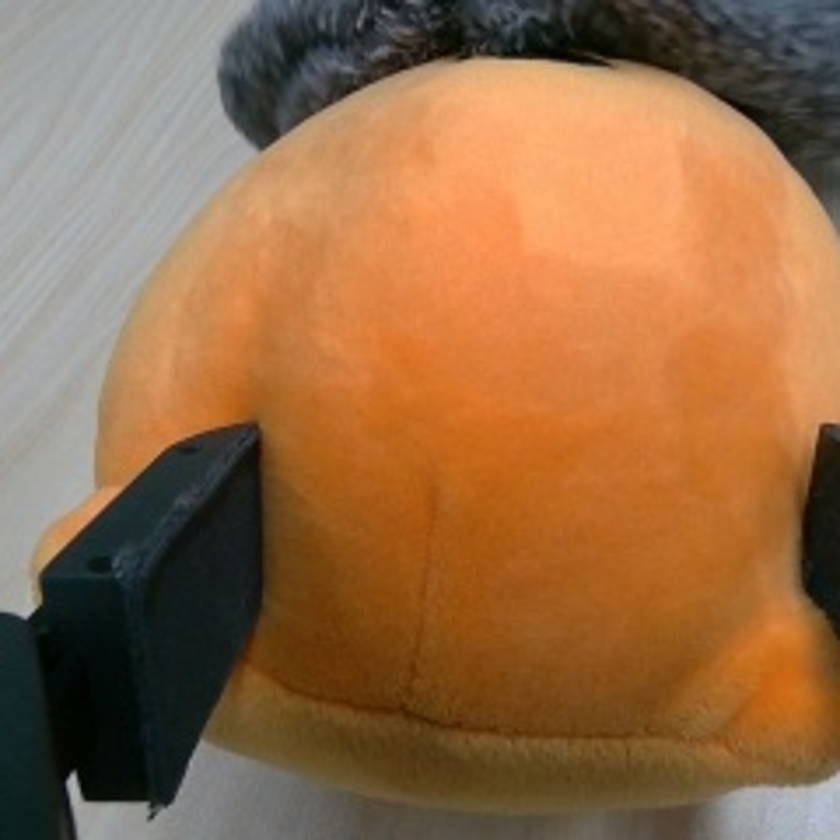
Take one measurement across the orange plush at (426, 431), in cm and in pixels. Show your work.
Physical size ~ 8.8 cm
Opposite edges: (104, 420), (811, 446)
Size in the image = sqrt((811 - 104)**2 + (446 - 420)**2) = 707 px
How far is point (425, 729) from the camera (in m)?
0.09
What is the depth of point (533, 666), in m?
0.08
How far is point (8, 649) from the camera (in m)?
0.06
